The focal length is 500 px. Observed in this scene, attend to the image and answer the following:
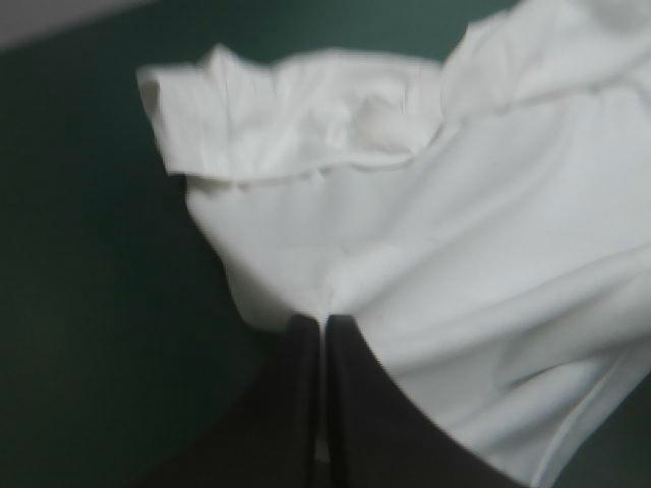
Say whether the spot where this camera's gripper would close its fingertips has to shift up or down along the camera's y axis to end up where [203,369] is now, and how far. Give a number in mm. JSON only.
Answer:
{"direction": "down", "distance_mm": 68}

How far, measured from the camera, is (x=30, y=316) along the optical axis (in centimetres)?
35.4

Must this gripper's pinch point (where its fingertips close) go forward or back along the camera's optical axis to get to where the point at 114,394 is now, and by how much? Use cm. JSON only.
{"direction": "forward", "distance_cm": 21.0}

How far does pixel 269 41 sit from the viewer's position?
1.460ft

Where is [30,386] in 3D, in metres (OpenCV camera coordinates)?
(-0.192, 0.111, 0.334)

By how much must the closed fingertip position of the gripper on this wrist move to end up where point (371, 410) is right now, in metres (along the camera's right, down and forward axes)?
(0.006, -0.002, -0.043)

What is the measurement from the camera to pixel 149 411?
32.5 centimetres

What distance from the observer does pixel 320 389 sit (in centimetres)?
10.6

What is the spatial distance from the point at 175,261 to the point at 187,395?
0.094 meters

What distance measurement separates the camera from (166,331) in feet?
1.131

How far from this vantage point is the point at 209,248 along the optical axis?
14.39 inches

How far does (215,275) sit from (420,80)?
0.718ft

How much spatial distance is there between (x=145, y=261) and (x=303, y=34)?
239 millimetres

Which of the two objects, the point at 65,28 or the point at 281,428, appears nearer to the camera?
the point at 281,428

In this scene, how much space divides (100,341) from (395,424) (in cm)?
32.0

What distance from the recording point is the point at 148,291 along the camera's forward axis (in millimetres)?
357

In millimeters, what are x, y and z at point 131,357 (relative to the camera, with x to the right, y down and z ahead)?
(-127, 93, 339)

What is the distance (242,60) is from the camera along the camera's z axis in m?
0.438

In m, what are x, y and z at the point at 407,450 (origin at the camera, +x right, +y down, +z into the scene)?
(0.011, 0.030, 0.066)

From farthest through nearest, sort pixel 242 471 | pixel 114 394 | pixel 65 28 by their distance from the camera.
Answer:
pixel 65 28, pixel 114 394, pixel 242 471

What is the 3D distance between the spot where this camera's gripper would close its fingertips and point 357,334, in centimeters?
1.8

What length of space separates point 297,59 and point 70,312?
26.7 cm

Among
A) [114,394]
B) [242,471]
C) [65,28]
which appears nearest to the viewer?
[242,471]

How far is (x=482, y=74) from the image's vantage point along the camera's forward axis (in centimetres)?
38.8

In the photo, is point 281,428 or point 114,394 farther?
point 114,394

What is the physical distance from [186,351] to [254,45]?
26.6 cm

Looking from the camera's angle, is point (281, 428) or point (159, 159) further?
point (159, 159)
